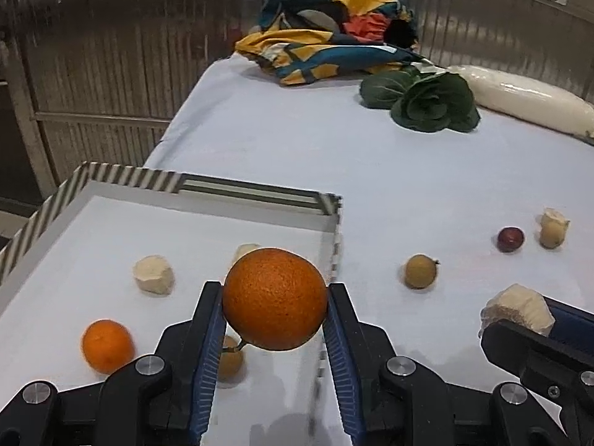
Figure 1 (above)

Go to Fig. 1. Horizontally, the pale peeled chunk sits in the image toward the left.
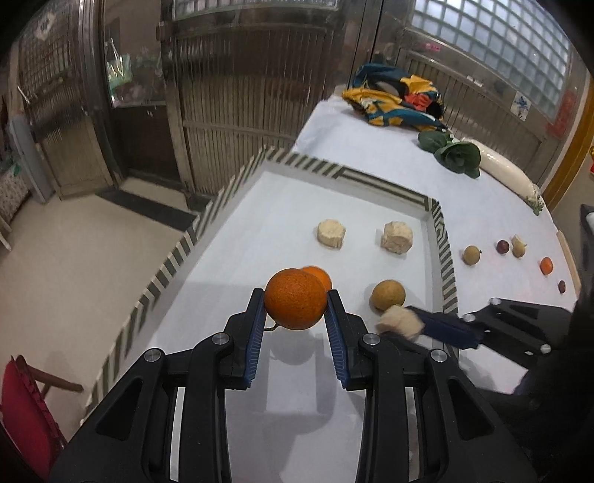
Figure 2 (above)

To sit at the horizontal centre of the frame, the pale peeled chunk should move left.
